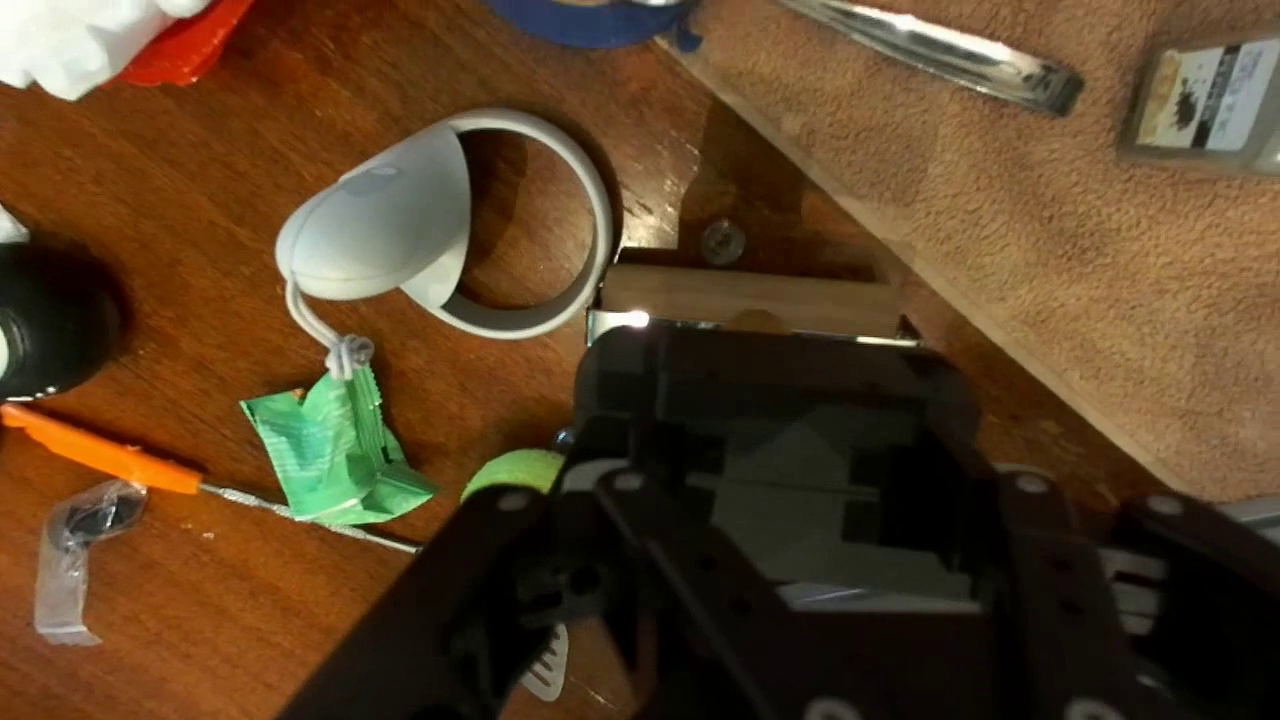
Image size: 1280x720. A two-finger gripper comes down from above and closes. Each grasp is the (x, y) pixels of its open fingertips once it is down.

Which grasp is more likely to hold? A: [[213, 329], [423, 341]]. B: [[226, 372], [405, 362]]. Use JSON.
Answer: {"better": "B", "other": "slips"}

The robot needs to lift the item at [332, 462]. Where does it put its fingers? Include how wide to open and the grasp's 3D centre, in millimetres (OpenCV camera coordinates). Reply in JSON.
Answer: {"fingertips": [[281, 380], [435, 505]], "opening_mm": 90, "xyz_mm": [-132, 38, 340]}

